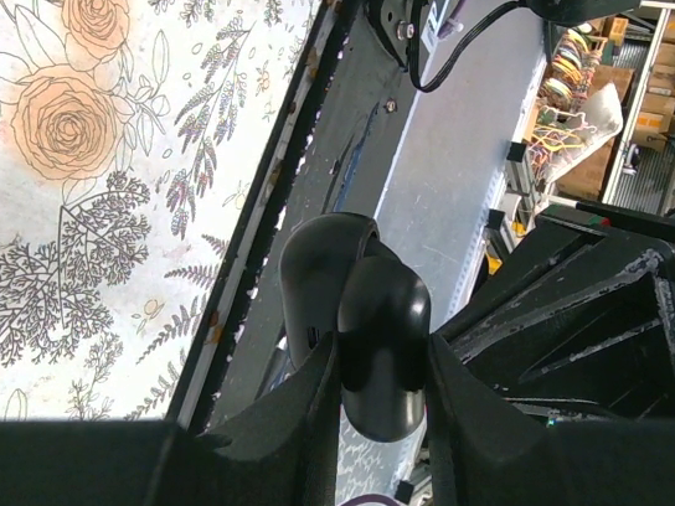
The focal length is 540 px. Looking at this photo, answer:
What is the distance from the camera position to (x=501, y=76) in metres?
0.658

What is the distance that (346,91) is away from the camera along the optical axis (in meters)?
0.355

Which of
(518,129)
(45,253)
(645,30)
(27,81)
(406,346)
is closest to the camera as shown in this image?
(406,346)

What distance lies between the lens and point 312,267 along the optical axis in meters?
0.144

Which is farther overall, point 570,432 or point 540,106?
point 540,106

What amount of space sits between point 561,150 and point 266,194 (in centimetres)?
302.4

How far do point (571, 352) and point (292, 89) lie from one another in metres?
0.216

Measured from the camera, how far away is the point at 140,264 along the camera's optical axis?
0.817 ft

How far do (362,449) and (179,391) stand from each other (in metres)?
0.332

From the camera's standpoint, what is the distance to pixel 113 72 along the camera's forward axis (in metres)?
0.213

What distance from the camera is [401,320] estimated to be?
12.5 centimetres

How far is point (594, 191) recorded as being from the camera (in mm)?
3406

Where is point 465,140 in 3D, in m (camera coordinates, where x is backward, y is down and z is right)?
(-0.600, -0.128, 0.147)

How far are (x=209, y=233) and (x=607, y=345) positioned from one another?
19.7cm

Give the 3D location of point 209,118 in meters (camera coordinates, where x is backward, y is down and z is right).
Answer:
(-0.261, -0.063, -0.060)

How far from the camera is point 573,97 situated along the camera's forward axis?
9.989 feet

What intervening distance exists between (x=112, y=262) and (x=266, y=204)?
0.339 feet

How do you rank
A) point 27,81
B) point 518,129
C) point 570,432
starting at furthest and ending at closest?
point 518,129 → point 27,81 → point 570,432

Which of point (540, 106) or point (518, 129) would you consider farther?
point (540, 106)

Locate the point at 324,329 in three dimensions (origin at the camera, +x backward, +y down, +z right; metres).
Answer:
(-0.149, 0.021, -0.003)

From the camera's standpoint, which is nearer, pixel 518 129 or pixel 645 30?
pixel 518 129

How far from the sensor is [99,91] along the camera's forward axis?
211 millimetres

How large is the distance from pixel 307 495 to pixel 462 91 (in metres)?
0.530
